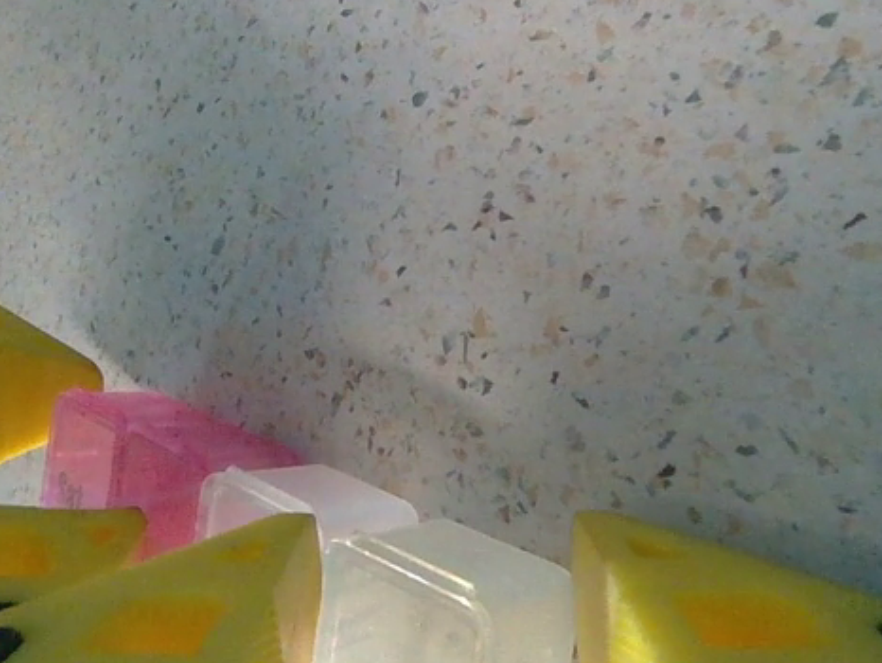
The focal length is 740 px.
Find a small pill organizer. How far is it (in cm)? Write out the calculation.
Position in the image: (347, 504)
Endpoints: (200, 499), (412, 509)
Span in the image = √((412 - 200)² + (509 - 499)²) = 212 px
Real span ≈ 3.4 cm
Distance from the camera = focal length · real span / span in the image = 740 · 3.4 / 212 = 11.9 cm
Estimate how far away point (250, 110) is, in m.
0.169
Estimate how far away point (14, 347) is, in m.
0.156
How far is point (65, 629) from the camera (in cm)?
6.3
